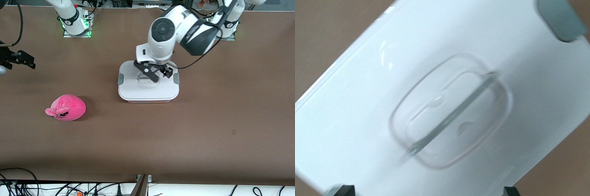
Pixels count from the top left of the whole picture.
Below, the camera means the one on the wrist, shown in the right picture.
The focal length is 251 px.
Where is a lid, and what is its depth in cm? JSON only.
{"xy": [450, 49], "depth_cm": 25.6}
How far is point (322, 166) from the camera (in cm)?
26.5
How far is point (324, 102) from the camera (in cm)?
24.9
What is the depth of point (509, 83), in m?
0.271
